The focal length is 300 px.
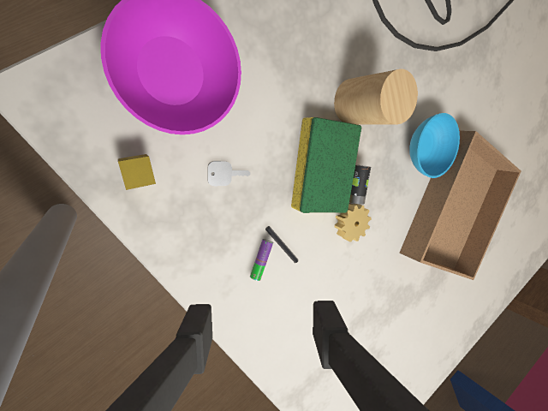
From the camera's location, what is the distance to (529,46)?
532 mm

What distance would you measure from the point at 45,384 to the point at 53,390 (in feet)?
0.151

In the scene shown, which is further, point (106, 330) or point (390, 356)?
point (106, 330)

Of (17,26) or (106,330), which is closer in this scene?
(17,26)

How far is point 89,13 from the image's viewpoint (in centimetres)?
97.4

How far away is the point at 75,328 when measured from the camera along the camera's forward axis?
3.862ft

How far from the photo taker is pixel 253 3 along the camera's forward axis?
0.300 meters

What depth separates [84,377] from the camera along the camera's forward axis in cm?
123.6

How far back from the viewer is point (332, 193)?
14.50 inches

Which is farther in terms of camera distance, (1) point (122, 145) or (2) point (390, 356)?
(2) point (390, 356)

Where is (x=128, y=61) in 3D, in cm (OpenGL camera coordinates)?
(-12.4, 12.3, -25.4)

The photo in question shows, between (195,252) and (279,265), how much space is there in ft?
0.373

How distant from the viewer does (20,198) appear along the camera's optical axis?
1002 mm

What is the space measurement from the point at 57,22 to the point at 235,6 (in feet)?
3.258

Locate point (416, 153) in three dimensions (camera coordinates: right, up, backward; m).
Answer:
(0.199, 0.072, -0.417)

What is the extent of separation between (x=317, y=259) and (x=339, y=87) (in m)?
0.227

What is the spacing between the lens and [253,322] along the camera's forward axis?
39.2 cm
